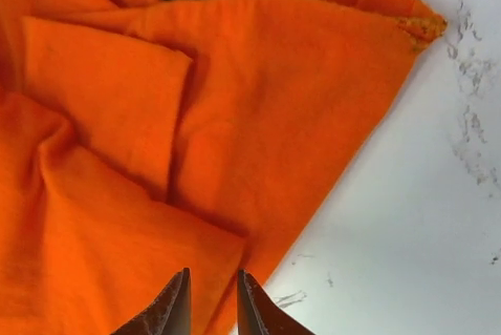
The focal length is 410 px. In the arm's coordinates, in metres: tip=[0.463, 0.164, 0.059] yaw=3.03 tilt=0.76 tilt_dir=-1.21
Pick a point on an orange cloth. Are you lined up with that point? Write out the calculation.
Orange cloth: pixel (95, 137)
Spot straight below the gripper: (236, 266)
Gap right in the picture: about -0.067 m
Gap up in the picture: about 0.053 m
Picture right, in the arm's axes = (cos(yaw), sin(yaw)) = (cos(3.03), sin(3.03)) = (-0.994, 0.111)
Picture up, in the arm's axes = (-sin(yaw), cos(yaw)) = (-0.111, -0.994)
Move = gap right * picture right + gap up * picture up = -0.067 * (-0.994, 0.111) + 0.053 * (-0.111, -0.994) = (0.061, -0.060) m
Goal = tip + move = (0.463, 0.164) + (0.061, -0.060) = (0.524, 0.104) m
Distance to move = sqrt(0.061^2 + (-0.060)^2) = 0.086 m
Lined up (within 0.02 m)? 0.086 >= 0.02, so no
